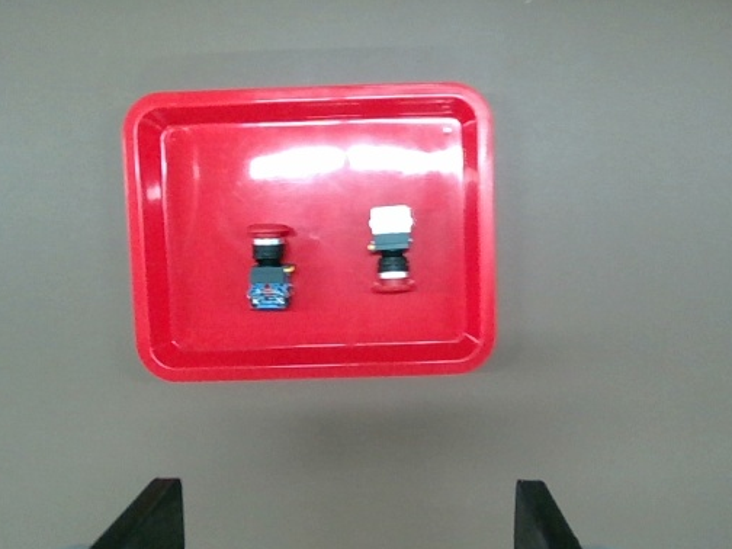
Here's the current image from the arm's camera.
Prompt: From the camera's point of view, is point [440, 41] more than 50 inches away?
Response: no

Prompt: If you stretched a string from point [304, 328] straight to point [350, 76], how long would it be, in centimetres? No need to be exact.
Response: 24 centimetres

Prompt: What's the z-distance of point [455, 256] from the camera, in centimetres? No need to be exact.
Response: 54 centimetres

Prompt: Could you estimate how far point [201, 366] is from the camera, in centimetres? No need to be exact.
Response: 53 centimetres

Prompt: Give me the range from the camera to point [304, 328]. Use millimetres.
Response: 549 millimetres

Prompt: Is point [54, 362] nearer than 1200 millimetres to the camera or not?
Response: yes

